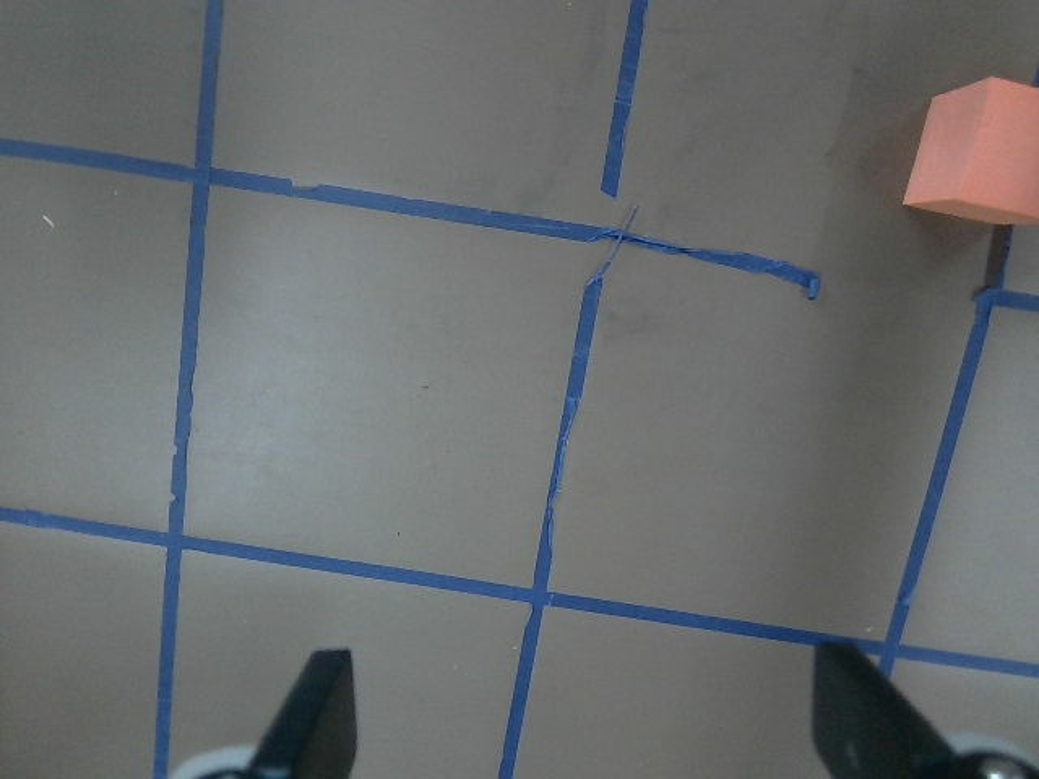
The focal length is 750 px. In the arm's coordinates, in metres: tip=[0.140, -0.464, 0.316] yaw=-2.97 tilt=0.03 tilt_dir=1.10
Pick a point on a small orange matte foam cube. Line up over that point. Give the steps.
Small orange matte foam cube: at (976, 171)
Going straight down, the gripper lands at: (555, 417)
Gap right in the picture ≈ 0.219 m
Gap up in the picture ≈ 0.137 m
Picture right, in the arm's axes = (cos(yaw), sin(yaw)) = (cos(-2.97), sin(-2.97)) = (-0.985, -0.171)
Picture up, in the arm's axes = (-sin(yaw), cos(yaw)) = (0.171, -0.985)
Move = gap right × picture right + gap up × picture up = 0.219 × (-0.985, -0.171) + 0.137 × (0.171, -0.985) = (-0.192, -0.172) m
New position = tip + move = (0.140, -0.464) + (-0.192, -0.172) = (-0.052, -0.636) m
Distance to move = √((-0.192)² + (-0.172)²) = 0.258 m
Lined up to begin with (within 0.02 m)? 0.258 ≥ 0.02, so no
